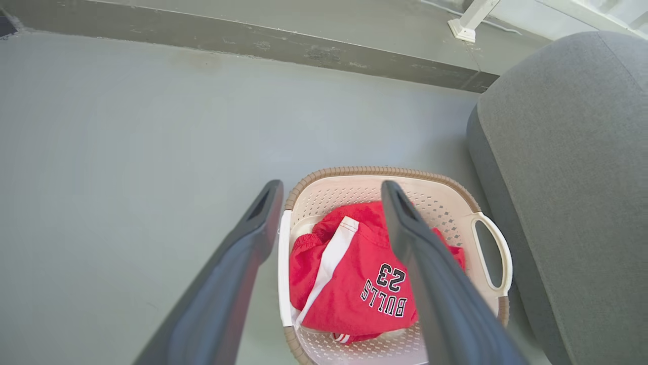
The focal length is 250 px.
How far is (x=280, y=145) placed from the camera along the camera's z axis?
0.464 meters

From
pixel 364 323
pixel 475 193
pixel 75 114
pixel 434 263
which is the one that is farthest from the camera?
pixel 475 193

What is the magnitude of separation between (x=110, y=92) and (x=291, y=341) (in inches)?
19.15

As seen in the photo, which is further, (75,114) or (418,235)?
(75,114)

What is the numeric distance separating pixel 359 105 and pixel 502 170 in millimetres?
310

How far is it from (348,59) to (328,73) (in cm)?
5.5

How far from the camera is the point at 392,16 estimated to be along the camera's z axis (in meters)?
0.629

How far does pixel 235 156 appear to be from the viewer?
43.2 cm

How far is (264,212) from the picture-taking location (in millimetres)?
91

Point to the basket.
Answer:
[379,171]

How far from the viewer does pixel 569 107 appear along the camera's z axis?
0.350 meters

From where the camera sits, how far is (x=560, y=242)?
350 mm

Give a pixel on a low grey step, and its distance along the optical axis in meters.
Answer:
[252,40], 0.498 meters

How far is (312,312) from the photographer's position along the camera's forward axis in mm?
309

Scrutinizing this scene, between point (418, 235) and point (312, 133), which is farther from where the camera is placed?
point (312, 133)

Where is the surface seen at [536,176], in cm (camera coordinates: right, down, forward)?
(34.3, 0.2, 38.7)

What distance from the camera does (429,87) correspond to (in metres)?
0.659

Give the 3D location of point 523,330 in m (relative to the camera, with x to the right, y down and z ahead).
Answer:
(0.362, 0.281, 0.425)

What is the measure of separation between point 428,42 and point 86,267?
80.0 cm
